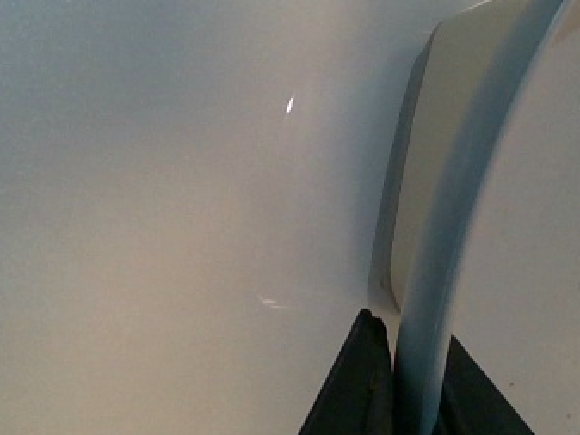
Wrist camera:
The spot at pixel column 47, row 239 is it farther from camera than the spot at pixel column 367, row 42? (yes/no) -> no
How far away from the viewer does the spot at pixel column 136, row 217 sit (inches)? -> 16.1 in
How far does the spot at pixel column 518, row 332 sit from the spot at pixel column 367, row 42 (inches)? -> 16.3 in
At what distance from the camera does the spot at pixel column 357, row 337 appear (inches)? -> 3.5 in
